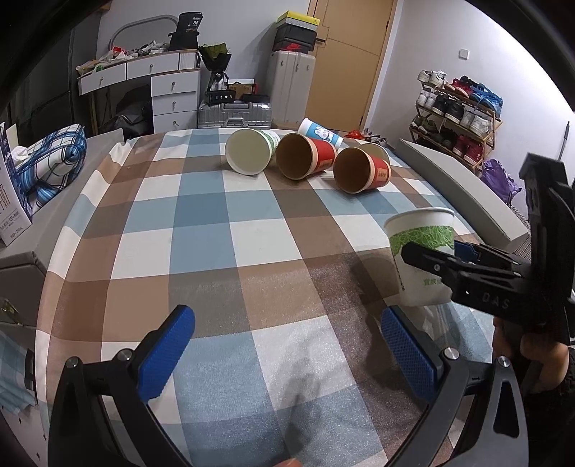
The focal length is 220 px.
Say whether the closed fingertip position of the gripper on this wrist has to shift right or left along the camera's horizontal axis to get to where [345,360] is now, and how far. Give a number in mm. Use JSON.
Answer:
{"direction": "right", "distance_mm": 43}

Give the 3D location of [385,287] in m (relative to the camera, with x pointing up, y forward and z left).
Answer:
(-0.042, 0.204, -0.098)

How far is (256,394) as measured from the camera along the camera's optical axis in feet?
0.398

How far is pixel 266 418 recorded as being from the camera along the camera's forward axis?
0.110m

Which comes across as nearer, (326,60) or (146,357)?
(146,357)

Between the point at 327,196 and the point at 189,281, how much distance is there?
0.216 m

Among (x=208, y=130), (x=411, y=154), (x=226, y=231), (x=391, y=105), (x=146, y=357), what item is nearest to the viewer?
(x=146, y=357)

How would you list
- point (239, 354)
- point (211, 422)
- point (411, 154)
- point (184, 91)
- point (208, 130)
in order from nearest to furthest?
point (211, 422) < point (239, 354) < point (208, 130) < point (411, 154) < point (184, 91)

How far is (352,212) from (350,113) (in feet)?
7.303

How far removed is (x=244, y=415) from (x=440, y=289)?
172 millimetres

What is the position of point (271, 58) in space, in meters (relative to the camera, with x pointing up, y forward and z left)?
(1.457, 1.264, 0.131)

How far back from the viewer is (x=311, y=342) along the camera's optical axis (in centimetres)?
15.6

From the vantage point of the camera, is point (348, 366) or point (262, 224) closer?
point (348, 366)

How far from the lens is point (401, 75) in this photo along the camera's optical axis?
146.7 centimetres

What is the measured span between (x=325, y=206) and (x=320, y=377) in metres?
0.209

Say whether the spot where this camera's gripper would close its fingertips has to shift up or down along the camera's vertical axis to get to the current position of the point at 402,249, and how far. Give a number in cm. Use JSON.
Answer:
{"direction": "up", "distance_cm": 3.2}

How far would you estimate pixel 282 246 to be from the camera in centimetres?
22.0

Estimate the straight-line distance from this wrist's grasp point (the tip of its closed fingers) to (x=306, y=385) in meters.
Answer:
0.063

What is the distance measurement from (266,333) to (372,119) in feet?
8.398

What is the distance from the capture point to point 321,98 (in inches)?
70.13

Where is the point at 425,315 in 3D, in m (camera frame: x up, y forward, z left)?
(-0.071, 0.186, -0.140)

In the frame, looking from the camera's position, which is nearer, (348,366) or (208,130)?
(348,366)

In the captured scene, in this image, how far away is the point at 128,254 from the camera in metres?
0.177

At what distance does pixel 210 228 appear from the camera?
220mm

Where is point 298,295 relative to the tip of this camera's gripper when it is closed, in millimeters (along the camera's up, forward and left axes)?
(-7, 53, -9)

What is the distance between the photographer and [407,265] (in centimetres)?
16.4

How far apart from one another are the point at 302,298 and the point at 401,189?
0.329m
